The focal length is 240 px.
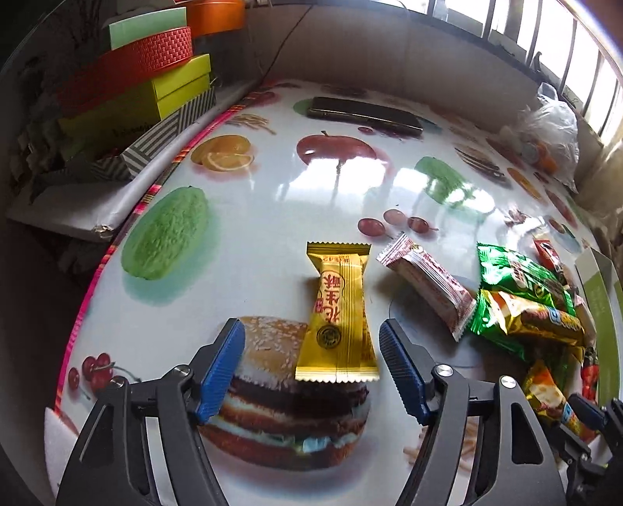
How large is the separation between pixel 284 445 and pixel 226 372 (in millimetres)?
50

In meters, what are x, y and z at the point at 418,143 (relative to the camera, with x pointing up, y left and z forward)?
(0.154, -0.142, 0.262)

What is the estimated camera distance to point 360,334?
0.109m

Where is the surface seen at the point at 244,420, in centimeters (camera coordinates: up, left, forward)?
(-8.0, 3.3, 9.9)

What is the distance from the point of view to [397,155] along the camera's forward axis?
23.5 cm

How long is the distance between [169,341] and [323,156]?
206 millimetres

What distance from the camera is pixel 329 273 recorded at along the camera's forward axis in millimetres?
125

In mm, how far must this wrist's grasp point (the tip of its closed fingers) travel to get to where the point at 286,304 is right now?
17

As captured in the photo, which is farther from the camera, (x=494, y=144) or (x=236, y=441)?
(x=494, y=144)

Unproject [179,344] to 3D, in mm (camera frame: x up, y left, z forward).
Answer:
(-47, 75, 117)

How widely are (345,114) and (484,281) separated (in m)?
0.268

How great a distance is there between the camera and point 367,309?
136 mm

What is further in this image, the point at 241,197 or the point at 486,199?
the point at 486,199

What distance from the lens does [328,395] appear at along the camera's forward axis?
10.9 centimetres

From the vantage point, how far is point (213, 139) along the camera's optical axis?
235 millimetres

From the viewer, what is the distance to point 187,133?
26.2 cm

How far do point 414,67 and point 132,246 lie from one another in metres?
0.579

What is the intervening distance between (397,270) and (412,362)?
73 millimetres

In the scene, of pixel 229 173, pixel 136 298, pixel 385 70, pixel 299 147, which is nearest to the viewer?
pixel 136 298

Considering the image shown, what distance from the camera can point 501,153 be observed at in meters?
0.309

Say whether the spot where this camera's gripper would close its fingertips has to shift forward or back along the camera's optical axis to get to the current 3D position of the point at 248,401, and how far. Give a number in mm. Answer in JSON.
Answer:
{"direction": "back", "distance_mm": 26}

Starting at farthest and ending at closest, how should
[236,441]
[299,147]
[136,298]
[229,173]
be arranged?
[299,147]
[229,173]
[136,298]
[236,441]

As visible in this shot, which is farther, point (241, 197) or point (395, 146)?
point (395, 146)

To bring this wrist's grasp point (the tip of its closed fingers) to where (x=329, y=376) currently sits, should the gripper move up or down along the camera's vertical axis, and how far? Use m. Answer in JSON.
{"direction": "down", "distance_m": 0.019}

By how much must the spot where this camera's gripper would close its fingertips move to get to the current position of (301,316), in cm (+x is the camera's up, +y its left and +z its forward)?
(0.4, 0.5, 0.1)

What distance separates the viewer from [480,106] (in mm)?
364

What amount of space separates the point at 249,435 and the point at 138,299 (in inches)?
4.27
